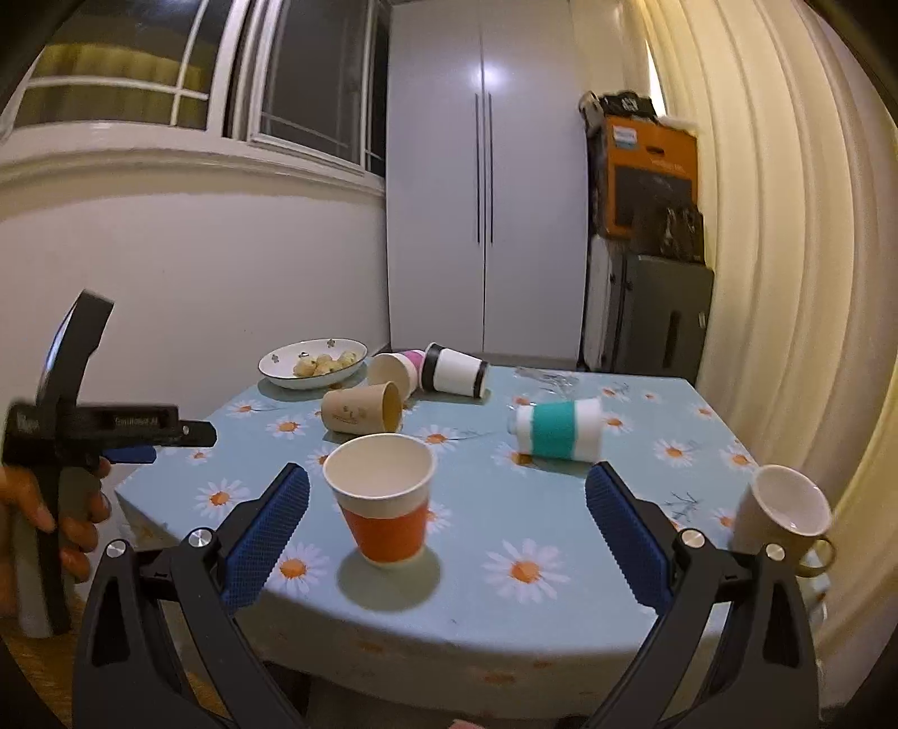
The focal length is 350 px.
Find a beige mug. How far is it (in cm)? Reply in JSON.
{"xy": [360, 411], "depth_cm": 38.8}
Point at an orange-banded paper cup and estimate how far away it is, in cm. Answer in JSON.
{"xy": [379, 476], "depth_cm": 24.6}
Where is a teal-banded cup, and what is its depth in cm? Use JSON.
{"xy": [566, 429], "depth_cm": 34.0}
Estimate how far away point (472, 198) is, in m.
1.533
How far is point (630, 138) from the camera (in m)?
1.018
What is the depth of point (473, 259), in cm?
164.9
